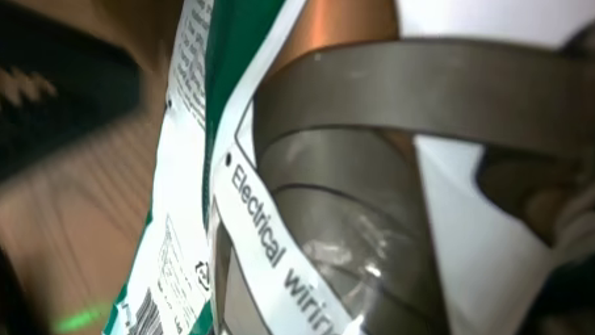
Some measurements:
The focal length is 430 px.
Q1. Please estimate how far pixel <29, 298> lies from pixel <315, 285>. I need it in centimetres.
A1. 36.4 cm.

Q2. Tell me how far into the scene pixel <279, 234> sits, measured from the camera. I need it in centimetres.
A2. 6.9 cm.

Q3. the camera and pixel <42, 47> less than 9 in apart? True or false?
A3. True.

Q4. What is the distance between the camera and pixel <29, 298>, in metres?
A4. 0.331 m.

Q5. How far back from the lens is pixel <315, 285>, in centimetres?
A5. 6.3 cm.

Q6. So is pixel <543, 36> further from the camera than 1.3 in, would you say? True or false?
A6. True.

